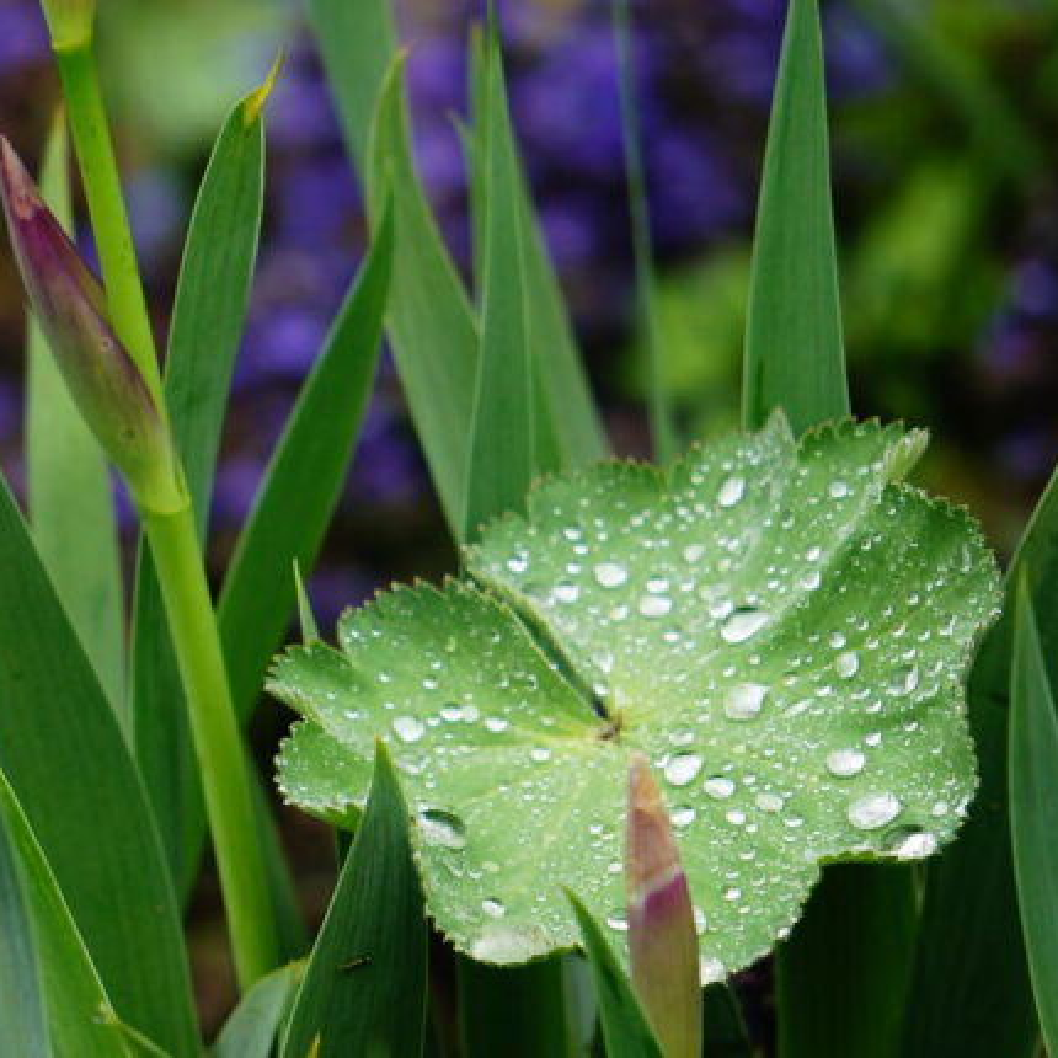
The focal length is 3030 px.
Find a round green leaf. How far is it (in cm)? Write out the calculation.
Position in the image: (680, 672)
Endpoints: (286, 795), (995, 594)
Apparent size = √((995 - 286)² + (795 - 594)²) = 737 px
Physical size ≈ 9.6 cm
Distance = focal length · physical size / apparent size = 3030 · 9.6 / 737 = 39.5 cm
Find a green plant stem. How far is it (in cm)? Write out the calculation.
Position in the image: (215, 739)
Endpoints: (171, 513), (259, 975)
Apparent size = √((259 - 171)² + (975 - 513)²) = 470 px
Physical size ≈ 6.2 cm
Distance = focal length · physical size / apparent size = 3030 · 6.2 / 470 = 40.0 cm
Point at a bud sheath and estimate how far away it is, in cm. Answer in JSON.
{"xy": [87, 338], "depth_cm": 36.8}
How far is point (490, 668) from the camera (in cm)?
40.5
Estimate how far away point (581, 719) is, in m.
0.399
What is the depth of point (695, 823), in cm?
38.0
